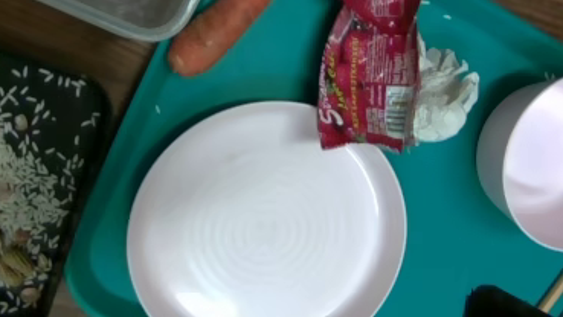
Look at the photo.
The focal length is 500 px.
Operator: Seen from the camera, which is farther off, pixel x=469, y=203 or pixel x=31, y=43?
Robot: Pixel x=469, y=203.
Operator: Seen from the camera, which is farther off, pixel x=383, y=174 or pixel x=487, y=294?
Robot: Pixel x=383, y=174.
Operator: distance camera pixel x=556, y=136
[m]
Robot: 0.385 m.
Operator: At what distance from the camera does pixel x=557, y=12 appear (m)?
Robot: 0.373 m.
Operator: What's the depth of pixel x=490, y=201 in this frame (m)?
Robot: 0.390 m.
